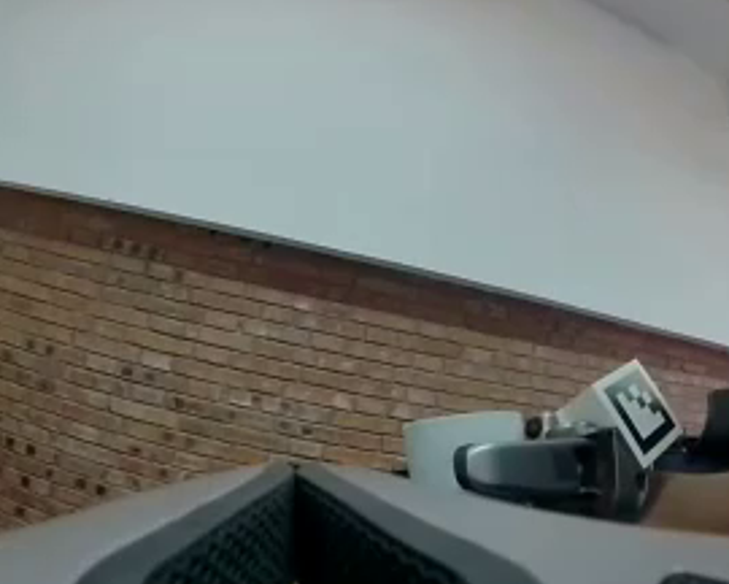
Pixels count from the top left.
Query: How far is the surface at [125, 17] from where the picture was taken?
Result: Around 116.2 cm.
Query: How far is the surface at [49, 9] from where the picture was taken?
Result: Around 109.2 cm.
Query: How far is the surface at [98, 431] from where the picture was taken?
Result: Around 109.3 cm.
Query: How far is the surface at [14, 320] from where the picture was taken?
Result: Around 106.5 cm.
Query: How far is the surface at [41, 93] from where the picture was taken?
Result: Around 105.3 cm.
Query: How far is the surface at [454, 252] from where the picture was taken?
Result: Around 132.0 cm.
